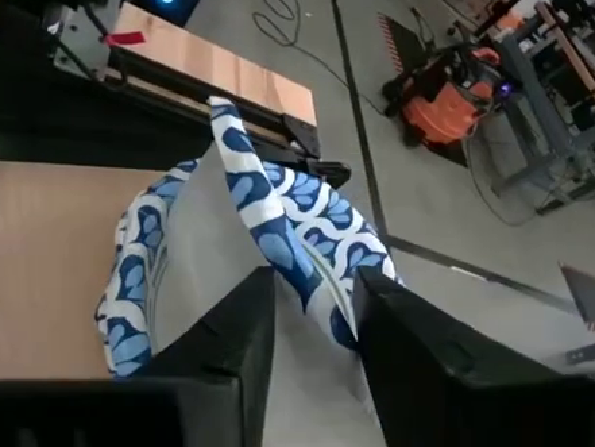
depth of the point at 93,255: 23.3 cm
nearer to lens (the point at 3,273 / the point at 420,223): The point at 3,273
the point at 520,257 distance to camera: 286.1 cm
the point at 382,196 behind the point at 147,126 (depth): 179.4 cm
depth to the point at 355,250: 28.3 cm
